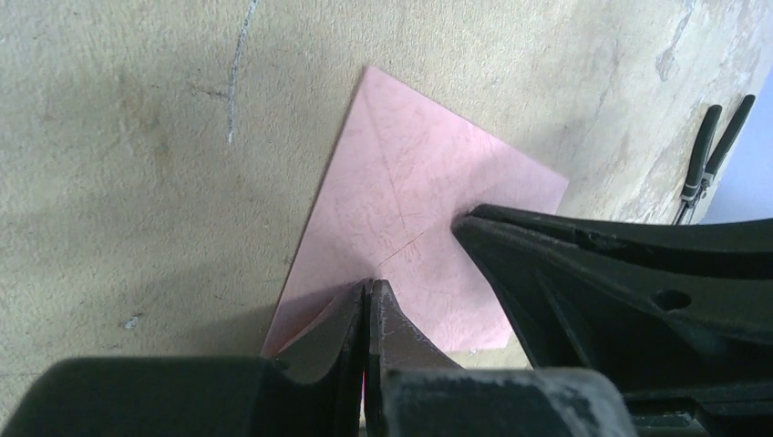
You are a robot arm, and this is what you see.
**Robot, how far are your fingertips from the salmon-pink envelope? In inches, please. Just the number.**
2

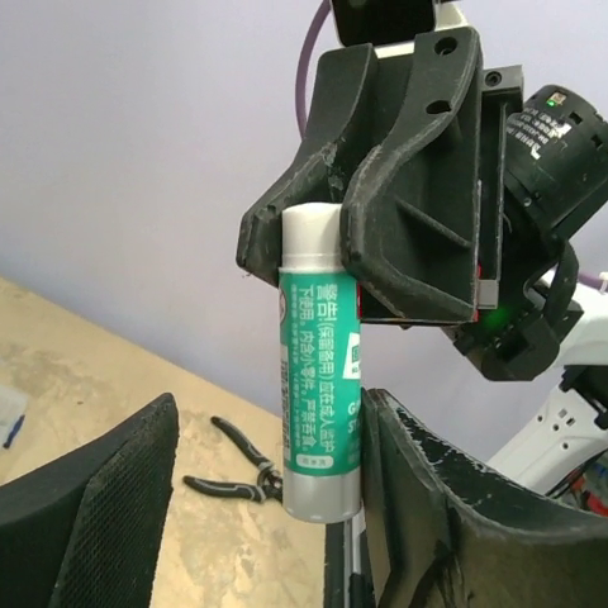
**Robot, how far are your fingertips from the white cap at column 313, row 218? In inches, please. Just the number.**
2

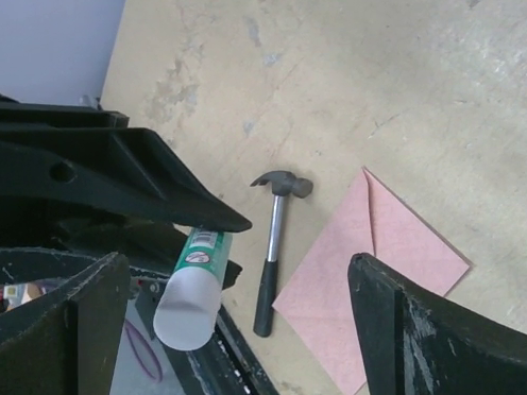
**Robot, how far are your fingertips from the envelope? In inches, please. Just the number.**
9

